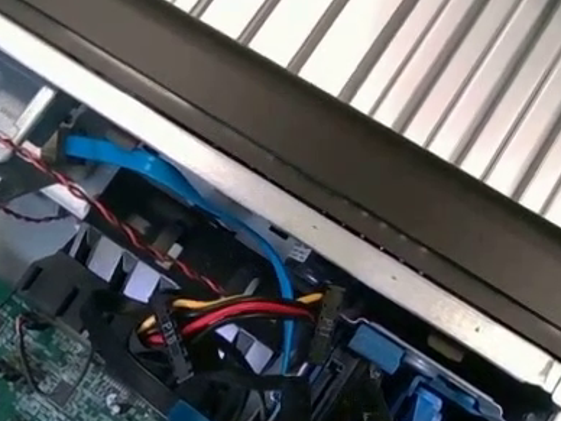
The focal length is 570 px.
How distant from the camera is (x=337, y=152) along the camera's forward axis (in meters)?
0.177

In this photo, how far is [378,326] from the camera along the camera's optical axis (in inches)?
7.05

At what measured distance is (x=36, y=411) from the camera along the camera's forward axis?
1.038 feet

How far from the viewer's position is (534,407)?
0.553ft

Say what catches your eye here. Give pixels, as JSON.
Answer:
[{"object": "blue cable", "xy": [285, 281]}, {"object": "red-yellow-black cable", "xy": [236, 313]}]

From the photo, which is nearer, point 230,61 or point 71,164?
point 230,61

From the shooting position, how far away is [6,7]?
0.202 meters

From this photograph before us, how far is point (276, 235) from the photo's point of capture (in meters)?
0.204

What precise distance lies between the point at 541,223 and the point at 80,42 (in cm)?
16.1

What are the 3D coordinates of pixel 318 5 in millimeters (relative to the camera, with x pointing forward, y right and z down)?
(392, 26, -139)

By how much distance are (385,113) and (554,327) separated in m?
0.230

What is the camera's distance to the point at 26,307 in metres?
0.332

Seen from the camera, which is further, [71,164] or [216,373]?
[71,164]

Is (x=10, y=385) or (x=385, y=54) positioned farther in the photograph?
(x=385, y=54)

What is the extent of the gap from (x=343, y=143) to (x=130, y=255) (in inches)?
4.63

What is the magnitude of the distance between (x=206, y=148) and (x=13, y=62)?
0.081 meters

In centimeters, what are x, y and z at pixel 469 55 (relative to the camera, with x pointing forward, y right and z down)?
(37.6, 12.4, -10.1)

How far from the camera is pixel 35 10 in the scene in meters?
0.200
